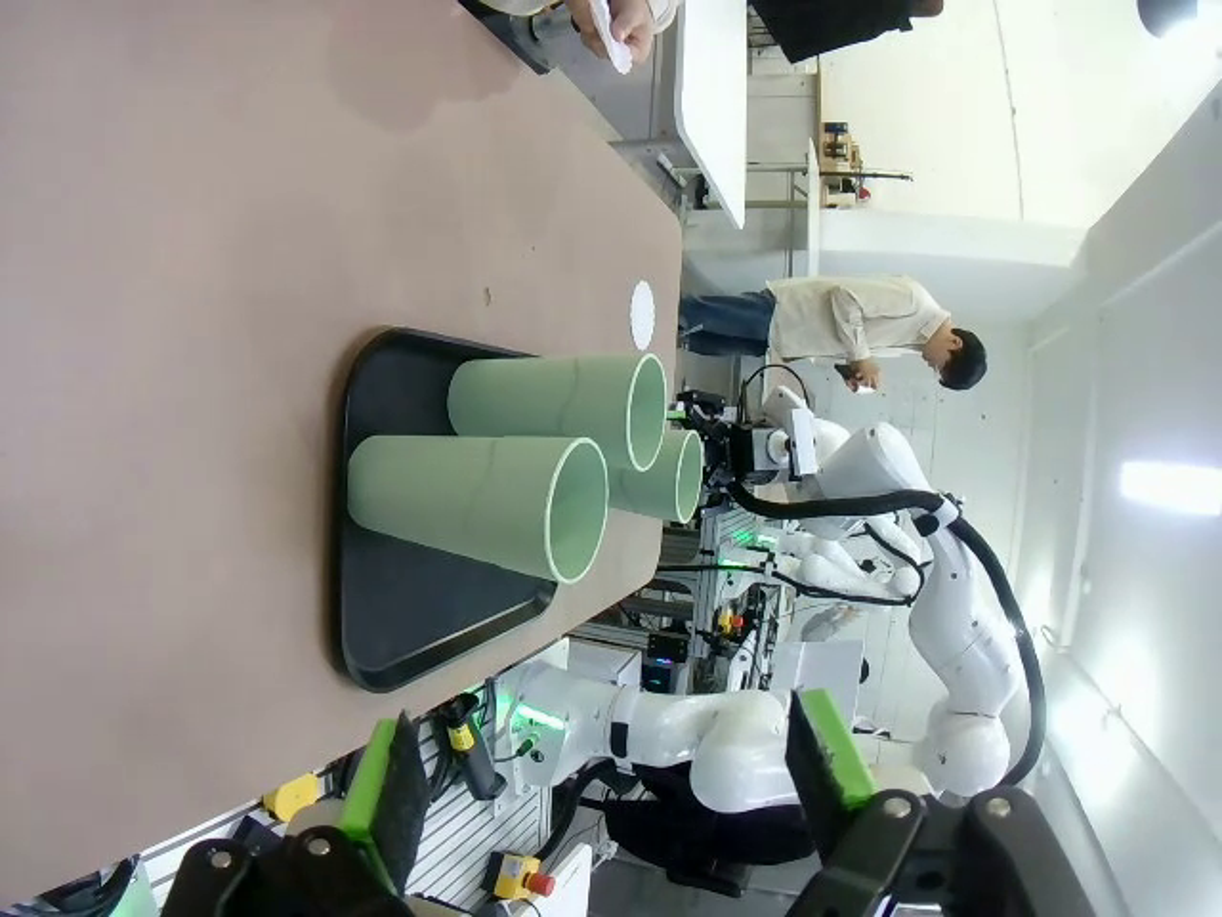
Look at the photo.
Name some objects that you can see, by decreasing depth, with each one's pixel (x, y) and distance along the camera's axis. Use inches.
white table: [711, 46], 49.1 in
green cup: [671, 490], 23.4 in
black tray: [401, 610], 20.0 in
green cup: [617, 402], 18.4 in
green cup: [537, 507], 14.5 in

